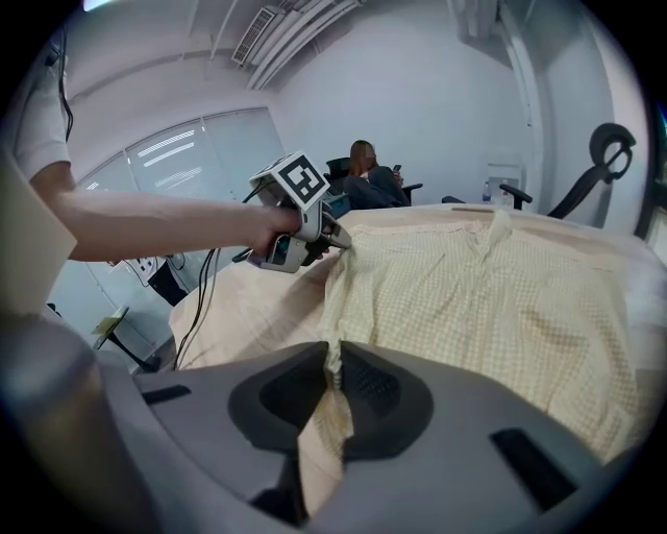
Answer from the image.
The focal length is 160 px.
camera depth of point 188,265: 63in.
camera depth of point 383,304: 7in.
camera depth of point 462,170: 45in.
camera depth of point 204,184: 62in.
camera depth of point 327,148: 73in.
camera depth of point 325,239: 10in.
